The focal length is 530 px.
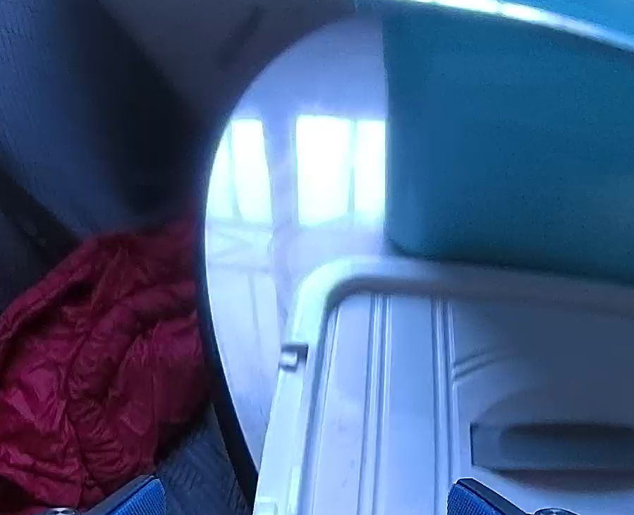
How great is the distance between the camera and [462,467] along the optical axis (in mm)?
223

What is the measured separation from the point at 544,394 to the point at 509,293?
0.221ft

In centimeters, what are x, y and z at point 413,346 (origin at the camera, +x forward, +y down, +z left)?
(27.4, 4.6, -5.1)

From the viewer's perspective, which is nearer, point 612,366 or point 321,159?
point 612,366

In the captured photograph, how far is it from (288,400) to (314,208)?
0.545 feet

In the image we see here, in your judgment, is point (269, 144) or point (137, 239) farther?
point (137, 239)

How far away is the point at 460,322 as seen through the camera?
0.285 meters

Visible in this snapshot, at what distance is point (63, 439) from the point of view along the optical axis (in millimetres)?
494

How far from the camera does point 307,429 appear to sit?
0.237m

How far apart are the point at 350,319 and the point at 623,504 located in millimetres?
175

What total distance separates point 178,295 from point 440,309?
1.385ft

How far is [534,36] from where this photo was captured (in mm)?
203

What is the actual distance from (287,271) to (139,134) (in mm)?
592

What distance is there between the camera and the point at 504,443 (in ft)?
0.757

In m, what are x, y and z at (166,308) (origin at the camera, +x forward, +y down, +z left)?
(0.629, 0.059, 0.184)

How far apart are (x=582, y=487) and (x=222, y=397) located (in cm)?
19.3

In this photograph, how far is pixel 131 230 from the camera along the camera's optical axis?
74.5cm

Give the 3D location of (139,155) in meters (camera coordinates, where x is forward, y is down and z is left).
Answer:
(0.803, -0.170, 0.279)

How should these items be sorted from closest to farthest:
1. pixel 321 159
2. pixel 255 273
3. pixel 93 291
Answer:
pixel 255 273, pixel 321 159, pixel 93 291

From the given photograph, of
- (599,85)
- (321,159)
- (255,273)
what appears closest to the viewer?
(599,85)

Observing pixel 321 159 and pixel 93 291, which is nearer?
pixel 321 159

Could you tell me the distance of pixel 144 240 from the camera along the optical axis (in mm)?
678

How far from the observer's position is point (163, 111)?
882 mm
